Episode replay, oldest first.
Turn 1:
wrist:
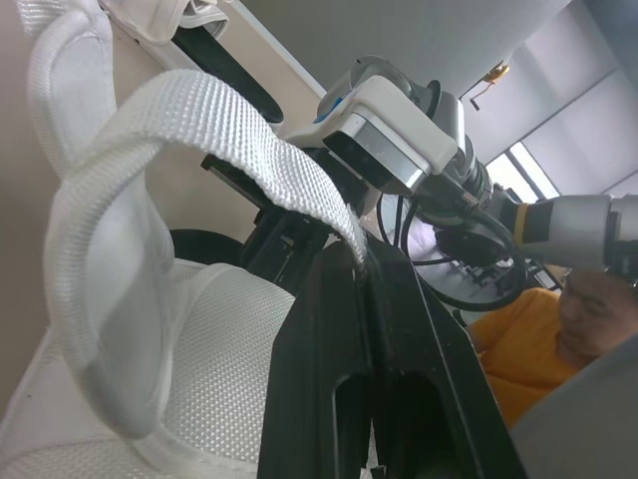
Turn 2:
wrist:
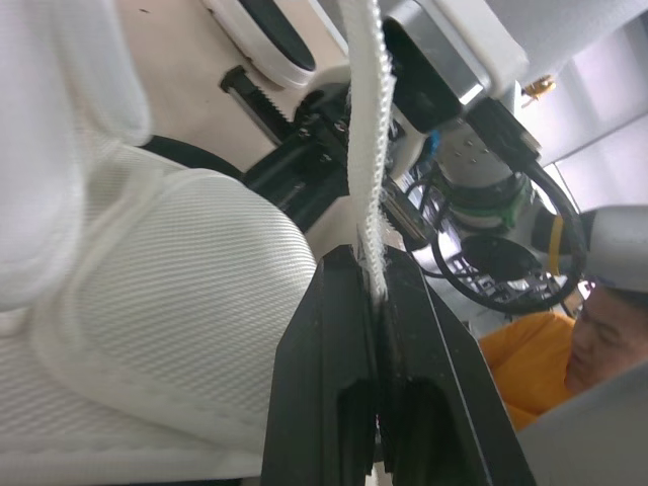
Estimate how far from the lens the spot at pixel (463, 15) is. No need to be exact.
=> Approximately 125 millimeters.
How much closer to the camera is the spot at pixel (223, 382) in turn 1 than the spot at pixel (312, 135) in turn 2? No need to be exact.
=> 55 millimeters.
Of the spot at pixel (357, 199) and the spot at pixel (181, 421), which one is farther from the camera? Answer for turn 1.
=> The spot at pixel (357, 199).
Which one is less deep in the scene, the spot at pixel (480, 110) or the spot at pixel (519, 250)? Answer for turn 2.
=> The spot at pixel (480, 110).
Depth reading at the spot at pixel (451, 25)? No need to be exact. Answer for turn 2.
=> Approximately 125 millimeters.
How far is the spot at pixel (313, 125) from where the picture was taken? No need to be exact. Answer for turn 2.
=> Approximately 164 millimeters.
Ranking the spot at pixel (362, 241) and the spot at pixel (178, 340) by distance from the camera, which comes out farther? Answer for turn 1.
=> The spot at pixel (178, 340).
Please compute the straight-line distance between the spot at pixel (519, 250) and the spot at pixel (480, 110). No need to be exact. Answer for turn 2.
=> Approximately 179 millimeters.
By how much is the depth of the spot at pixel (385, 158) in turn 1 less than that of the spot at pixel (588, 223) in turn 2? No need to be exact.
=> 136 millimeters.
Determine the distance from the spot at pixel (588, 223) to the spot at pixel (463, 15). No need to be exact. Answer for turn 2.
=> Approximately 240 millimeters.
